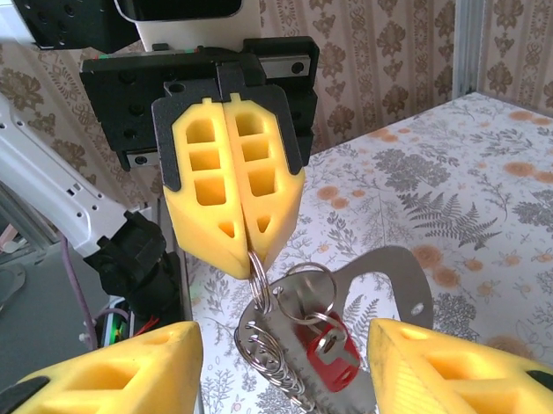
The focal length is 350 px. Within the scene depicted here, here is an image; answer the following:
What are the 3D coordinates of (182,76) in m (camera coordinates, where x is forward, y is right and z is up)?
(0.141, -0.039, 0.054)

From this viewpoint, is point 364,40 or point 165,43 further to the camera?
point 364,40

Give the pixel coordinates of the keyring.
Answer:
(259, 278)

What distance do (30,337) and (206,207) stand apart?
0.582m

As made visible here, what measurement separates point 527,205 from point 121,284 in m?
0.550

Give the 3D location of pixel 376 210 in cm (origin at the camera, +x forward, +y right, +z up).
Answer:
(54.8, 16.0, -0.6)

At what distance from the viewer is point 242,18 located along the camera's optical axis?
0.476 feet

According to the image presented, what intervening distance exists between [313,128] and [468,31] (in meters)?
0.401

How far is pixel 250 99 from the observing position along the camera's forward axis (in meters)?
0.133

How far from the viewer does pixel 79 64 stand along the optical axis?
0.596 m

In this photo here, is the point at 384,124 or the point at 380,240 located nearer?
the point at 380,240

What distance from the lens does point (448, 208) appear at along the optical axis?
1.664ft

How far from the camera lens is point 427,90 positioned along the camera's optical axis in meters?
0.818

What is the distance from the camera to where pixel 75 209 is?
389mm

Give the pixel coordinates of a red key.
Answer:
(332,357)

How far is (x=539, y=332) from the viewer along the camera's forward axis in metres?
0.341

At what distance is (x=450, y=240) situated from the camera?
461 millimetres

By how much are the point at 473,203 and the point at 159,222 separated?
55.7cm

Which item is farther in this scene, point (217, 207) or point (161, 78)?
point (161, 78)
